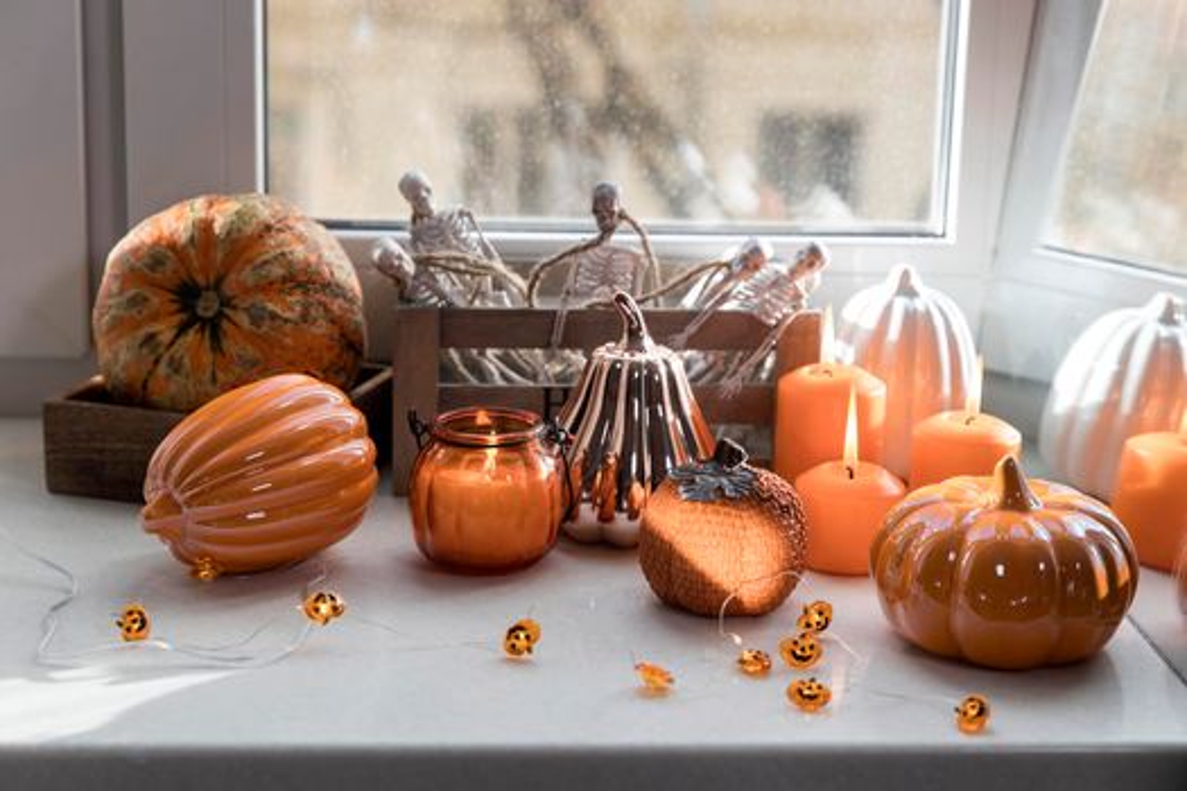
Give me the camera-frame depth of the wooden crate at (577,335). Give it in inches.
65.4 inches
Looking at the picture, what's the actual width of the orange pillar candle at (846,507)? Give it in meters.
0.056 meters
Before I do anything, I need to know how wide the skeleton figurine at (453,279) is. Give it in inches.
3.0 inches
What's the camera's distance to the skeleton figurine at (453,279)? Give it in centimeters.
175.2 centimeters
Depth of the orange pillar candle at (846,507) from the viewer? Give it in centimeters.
155.6 centimeters
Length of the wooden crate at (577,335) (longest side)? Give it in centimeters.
30.0 centimeters
